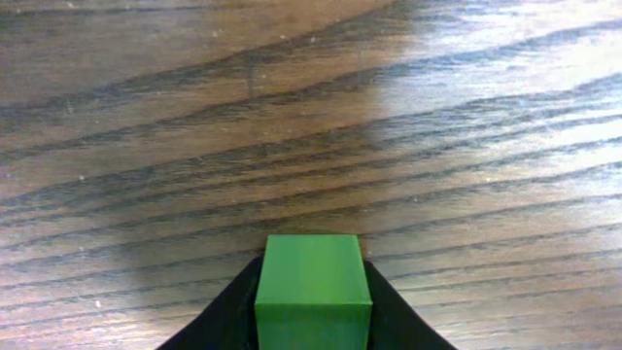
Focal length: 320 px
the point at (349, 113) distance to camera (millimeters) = 79
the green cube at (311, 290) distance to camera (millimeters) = 72
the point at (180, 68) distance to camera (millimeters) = 74
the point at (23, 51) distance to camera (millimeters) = 72
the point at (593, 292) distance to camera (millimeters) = 104
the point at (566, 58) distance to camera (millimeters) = 74
